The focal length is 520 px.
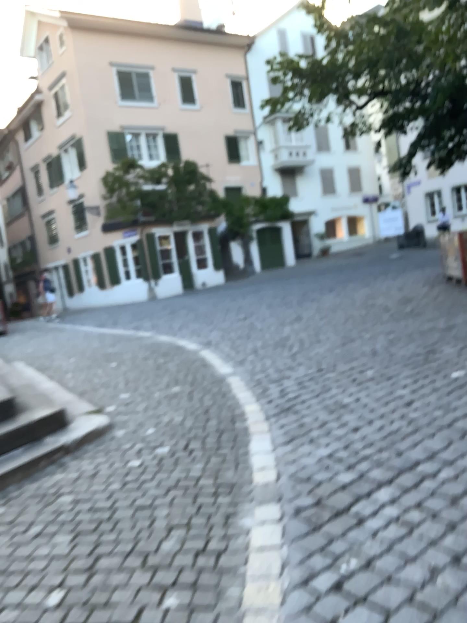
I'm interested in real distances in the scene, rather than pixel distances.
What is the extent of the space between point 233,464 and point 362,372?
2065mm

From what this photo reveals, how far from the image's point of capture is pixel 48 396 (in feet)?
14.7

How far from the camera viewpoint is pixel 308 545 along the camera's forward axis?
2246 millimetres

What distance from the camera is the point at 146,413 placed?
14.4 feet

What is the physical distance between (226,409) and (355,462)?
157 centimetres

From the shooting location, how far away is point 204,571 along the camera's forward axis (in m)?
2.15

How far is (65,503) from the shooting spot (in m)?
2.90

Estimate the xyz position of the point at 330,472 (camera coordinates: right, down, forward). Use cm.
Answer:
(55, 93, 292)

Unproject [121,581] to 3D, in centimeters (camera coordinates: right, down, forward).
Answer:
(-45, 113, 215)

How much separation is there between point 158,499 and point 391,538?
1.25 metres

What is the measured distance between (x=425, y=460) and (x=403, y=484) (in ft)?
1.01

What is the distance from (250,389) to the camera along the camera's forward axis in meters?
4.89

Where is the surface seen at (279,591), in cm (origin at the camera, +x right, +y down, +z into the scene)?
(18, 108, 197)

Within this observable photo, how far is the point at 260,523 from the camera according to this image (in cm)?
248

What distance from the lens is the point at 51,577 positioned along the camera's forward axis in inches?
88.0

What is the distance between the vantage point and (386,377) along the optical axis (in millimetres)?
4586

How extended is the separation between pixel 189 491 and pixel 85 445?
1.22 metres
